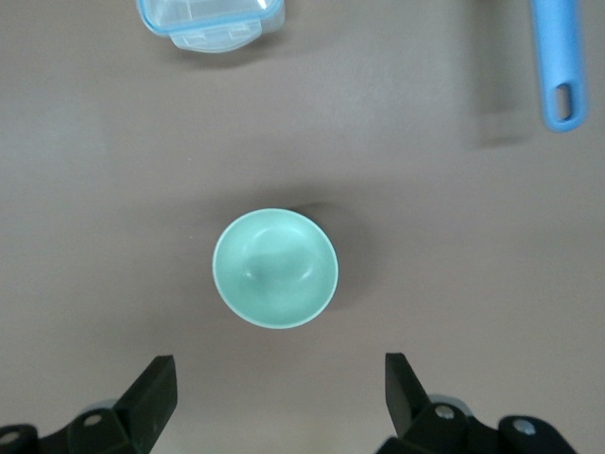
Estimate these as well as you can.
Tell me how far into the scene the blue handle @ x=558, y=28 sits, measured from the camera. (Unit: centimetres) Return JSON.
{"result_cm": 27.9}
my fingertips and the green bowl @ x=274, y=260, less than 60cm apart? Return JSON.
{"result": true}
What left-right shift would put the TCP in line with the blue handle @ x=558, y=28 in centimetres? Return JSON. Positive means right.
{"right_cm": 20.7}
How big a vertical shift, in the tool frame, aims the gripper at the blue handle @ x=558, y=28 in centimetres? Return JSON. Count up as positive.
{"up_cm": 19.9}
